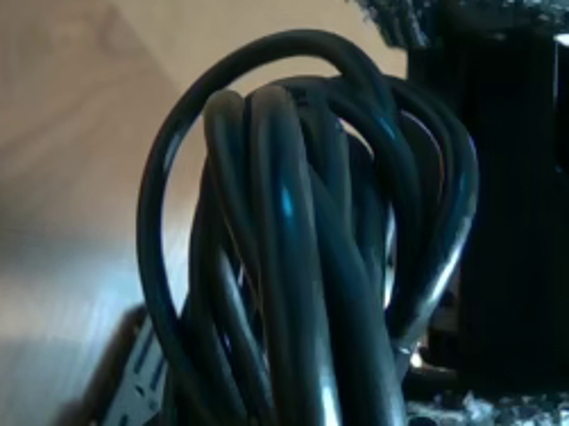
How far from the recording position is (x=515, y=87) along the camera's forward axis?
20.9 cm

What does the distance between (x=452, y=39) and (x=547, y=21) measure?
0.030 metres

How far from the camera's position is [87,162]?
2.309 feet

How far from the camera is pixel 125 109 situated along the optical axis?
0.815 metres

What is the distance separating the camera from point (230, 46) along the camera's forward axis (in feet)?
3.003

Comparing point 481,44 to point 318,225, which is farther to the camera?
point 481,44

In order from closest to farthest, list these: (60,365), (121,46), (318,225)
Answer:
(318,225), (60,365), (121,46)

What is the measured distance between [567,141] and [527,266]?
38 millimetres

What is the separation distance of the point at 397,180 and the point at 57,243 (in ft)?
1.781

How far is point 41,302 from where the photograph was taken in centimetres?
56.5

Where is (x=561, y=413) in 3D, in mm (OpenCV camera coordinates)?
(71, 51, 183)

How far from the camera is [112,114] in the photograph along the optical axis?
2.561ft

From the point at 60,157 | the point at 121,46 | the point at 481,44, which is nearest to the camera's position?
the point at 481,44

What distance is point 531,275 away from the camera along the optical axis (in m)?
0.200

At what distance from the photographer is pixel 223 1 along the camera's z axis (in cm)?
89.1

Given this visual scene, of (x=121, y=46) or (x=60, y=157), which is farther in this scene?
(x=121, y=46)

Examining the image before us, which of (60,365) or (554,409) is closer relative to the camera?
(554,409)

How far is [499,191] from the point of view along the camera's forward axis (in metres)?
0.209

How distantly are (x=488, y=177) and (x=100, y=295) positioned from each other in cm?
47.6

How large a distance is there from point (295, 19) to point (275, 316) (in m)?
0.849

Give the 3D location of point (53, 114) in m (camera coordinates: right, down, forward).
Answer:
(-0.211, -0.091, 0.692)

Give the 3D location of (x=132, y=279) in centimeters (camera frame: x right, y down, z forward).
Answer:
(-13.6, 6.0, 67.9)

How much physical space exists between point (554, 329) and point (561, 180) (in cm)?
4.1
